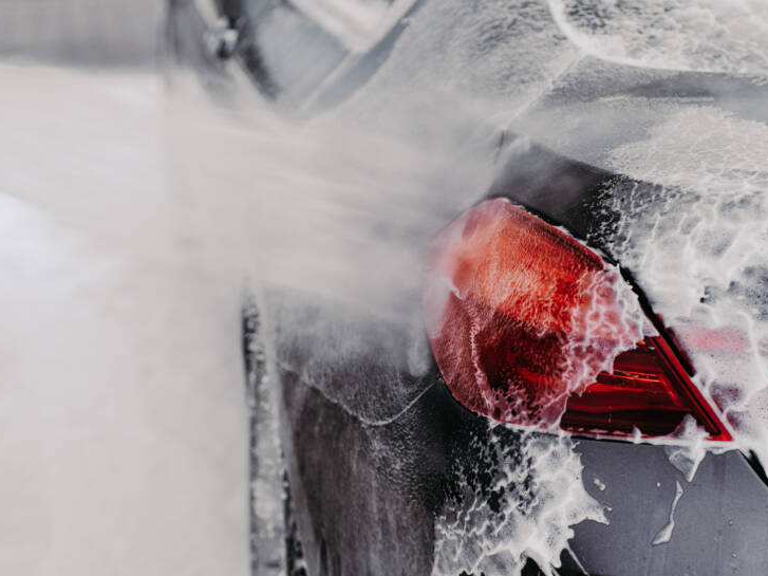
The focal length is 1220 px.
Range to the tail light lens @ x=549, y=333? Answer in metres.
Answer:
1.23 m
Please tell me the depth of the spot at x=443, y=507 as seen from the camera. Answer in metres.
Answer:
1.34 m
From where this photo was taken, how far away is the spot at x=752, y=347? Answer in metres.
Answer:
1.15 m
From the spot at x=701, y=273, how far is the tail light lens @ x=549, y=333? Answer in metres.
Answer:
0.16 m
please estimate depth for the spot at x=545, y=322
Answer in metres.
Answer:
1.24 m
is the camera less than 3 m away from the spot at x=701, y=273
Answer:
yes
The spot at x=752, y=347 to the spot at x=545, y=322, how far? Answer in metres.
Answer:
0.21 m
